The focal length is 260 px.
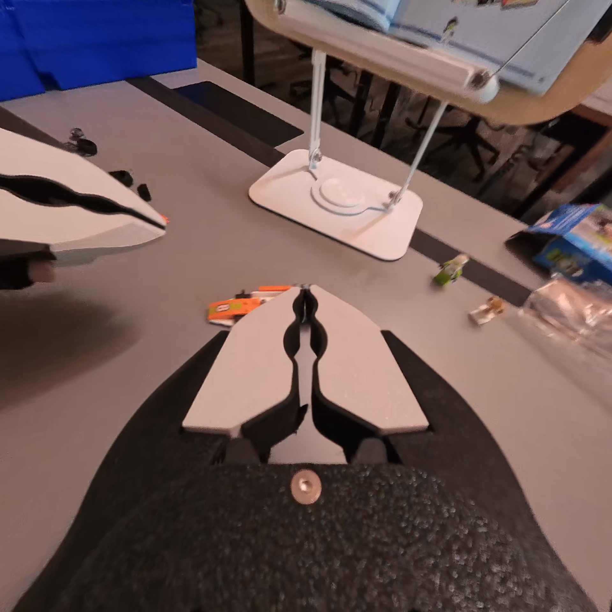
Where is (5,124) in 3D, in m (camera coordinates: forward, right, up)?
(0.130, -0.152, 0.092)

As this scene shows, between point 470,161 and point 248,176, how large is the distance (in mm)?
2357

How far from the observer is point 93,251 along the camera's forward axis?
14.5 cm

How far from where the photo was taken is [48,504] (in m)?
0.163

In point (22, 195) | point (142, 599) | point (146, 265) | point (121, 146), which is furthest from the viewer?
point (121, 146)

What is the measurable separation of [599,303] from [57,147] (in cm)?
51.7

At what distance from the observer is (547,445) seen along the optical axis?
22.7 centimetres

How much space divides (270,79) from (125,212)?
9.969 ft

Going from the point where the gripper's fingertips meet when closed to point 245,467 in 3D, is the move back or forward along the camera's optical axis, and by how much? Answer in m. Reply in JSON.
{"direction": "back", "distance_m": 0.092}

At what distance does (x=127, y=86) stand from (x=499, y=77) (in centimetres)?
58.7

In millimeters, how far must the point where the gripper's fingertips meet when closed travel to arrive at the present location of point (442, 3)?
251

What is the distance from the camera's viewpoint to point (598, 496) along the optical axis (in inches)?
8.29

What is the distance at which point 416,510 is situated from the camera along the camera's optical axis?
0.046m

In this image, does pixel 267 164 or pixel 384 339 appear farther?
pixel 267 164

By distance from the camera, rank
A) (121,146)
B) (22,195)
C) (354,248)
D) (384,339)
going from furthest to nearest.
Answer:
(121,146), (354,248), (22,195), (384,339)

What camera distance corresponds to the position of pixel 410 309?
0.287m

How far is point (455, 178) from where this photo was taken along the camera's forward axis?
1.872 metres

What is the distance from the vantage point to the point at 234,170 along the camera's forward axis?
378 mm

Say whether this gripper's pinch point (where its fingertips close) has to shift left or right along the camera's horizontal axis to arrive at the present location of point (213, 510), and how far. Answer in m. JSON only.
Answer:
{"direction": "left", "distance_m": 0.017}

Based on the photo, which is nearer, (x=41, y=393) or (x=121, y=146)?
(x=41, y=393)

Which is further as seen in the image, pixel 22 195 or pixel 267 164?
pixel 267 164

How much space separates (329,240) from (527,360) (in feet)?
0.839

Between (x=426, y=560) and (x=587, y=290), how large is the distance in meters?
0.430

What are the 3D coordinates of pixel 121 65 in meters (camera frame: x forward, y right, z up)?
(0.460, -0.331, 0.430)

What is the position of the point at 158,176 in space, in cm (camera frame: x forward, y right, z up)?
(34.8, -19.9, 17.6)

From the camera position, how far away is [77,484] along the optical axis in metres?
0.169

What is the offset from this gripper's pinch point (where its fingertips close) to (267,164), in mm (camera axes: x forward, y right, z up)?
(255, -60, 211)
